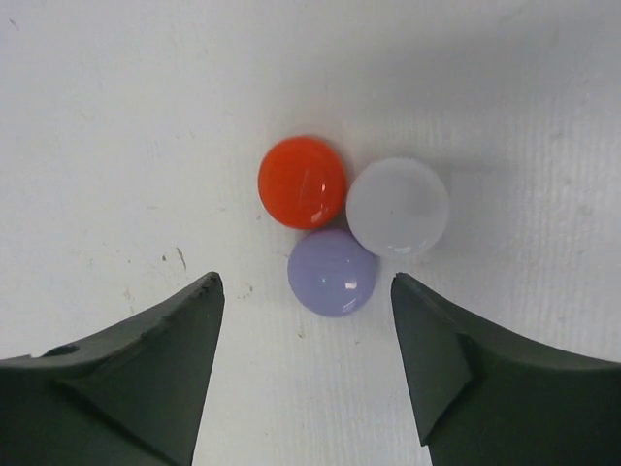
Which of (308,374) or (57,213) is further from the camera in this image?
(57,213)

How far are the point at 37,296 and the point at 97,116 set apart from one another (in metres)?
0.19

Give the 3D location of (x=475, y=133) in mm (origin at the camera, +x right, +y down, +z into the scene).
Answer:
(76, -47, 174)

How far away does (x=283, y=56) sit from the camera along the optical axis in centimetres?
20.3

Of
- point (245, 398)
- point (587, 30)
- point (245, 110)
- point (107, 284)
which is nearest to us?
point (587, 30)

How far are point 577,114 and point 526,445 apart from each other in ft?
0.49

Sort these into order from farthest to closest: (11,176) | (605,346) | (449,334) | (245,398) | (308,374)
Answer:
1. (11,176)
2. (245,398)
3. (308,374)
4. (605,346)
5. (449,334)

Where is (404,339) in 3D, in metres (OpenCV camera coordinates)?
(0.033, 0.037, 0.134)

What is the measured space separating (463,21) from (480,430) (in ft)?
0.55

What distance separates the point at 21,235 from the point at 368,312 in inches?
12.38

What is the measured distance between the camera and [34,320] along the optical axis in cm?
35.1

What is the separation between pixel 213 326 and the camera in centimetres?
13.7

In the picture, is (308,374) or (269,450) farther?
(269,450)

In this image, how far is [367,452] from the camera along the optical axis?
0.23 meters

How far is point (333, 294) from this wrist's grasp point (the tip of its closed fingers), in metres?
0.06

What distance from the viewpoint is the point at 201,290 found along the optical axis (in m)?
0.12

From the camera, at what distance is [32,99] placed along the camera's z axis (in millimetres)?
289

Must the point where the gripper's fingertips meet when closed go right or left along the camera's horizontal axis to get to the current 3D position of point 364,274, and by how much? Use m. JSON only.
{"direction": "right", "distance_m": 0.029}

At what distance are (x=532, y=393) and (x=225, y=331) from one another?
0.742 feet

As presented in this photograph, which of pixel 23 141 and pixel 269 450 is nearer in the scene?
pixel 269 450

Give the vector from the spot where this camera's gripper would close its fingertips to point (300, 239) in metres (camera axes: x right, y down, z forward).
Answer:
(-0.005, -0.015, 0.073)

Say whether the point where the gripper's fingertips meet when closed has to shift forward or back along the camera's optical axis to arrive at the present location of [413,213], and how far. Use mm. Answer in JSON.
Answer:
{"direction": "forward", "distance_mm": 25}

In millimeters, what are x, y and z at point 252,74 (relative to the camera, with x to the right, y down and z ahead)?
(-33, -91, 213)

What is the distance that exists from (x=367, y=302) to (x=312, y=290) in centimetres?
3.3

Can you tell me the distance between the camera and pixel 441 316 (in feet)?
0.33

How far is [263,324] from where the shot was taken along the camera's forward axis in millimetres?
246

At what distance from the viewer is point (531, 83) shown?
0.16 m
